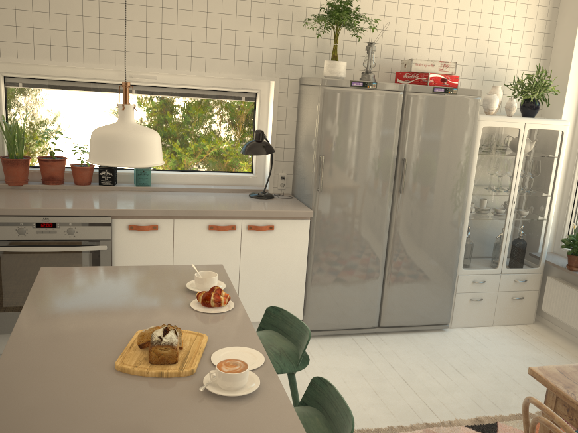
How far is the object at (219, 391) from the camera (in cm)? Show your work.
Edges: (203, 383), (260, 384)
True size ≈ 16.1 cm
Size in the image = √((260 − 203)² + (384 − 383)²) = 57 px
Focal length ≈ 590 px
Depth = focal length × true size / size in the image = 590 × 16.1 / 57 = 166.6 cm
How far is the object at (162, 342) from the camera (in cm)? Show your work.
Edges: (164, 326), (164, 364)
True size ≈ 11.5 cm
Size in the image = 364 − 326 = 38 px
Depth = focal length × true size / size in the image = 590 × 11.5 / 38 = 178.6 cm
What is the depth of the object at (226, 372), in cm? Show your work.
Edges: (209, 374), (248, 374)
True size ≈ 10.9 cm
Size in the image = 248 − 209 = 39 px
Depth = focal length × true size / size in the image = 590 × 10.9 / 39 = 164.9 cm
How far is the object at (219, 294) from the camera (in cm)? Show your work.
Edges: (210, 289), (226, 303)
True size ≈ 8.6 cm
Size in the image = √((226 − 210)² + (303 − 289)²) = 21 px
Depth = focal length × true size / size in the image = 590 × 8.6 / 21 = 241.6 cm
